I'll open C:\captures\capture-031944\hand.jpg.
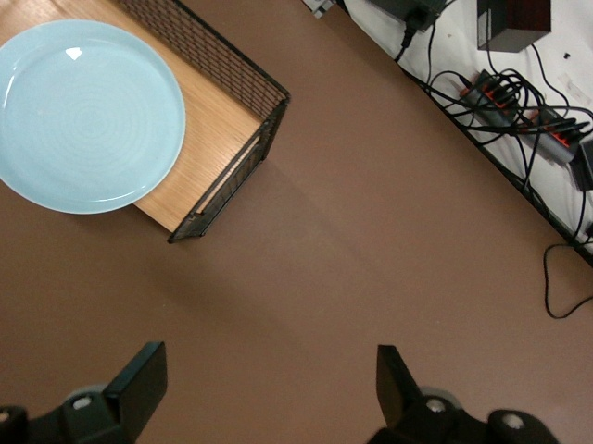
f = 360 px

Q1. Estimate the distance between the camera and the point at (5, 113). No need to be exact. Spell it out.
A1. thirty-three centimetres

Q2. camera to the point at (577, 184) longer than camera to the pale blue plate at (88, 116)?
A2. yes

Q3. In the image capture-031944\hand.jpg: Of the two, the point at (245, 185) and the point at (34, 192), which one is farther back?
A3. the point at (245, 185)

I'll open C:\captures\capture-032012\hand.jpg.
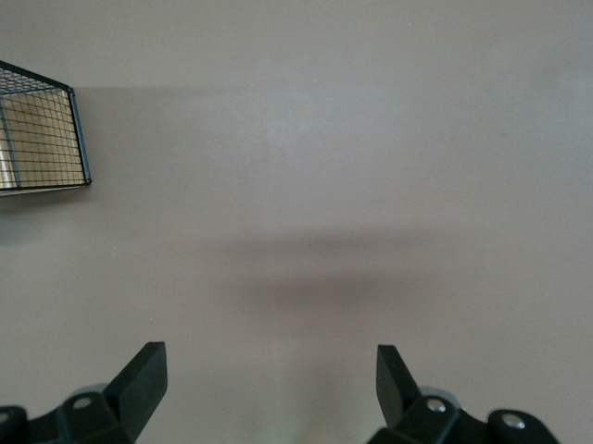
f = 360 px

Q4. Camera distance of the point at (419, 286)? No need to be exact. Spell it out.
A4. sixty centimetres

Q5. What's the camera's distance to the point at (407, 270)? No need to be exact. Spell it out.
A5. fifty-nine centimetres

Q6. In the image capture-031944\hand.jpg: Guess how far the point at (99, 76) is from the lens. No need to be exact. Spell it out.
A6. thirty-five centimetres

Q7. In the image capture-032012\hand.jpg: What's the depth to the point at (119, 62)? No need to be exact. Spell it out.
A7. fifty-six centimetres

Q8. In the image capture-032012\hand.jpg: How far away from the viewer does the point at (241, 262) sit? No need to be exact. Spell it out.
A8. sixty centimetres

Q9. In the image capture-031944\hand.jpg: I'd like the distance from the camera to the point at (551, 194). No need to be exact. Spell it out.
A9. sixty-two centimetres

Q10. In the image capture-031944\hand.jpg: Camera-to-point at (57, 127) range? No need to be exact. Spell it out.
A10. thirty-five centimetres

